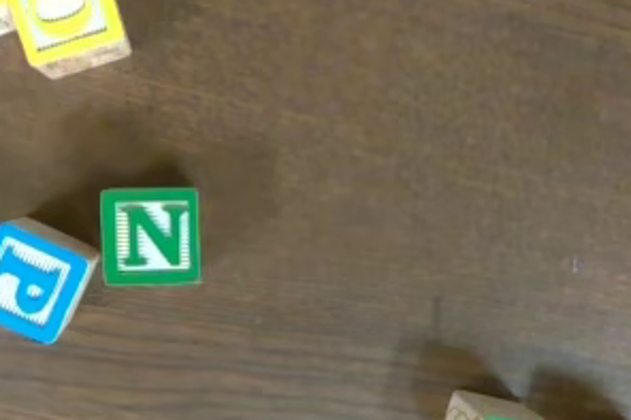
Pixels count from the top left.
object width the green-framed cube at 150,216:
3.0 cm
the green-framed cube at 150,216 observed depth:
21.6 cm
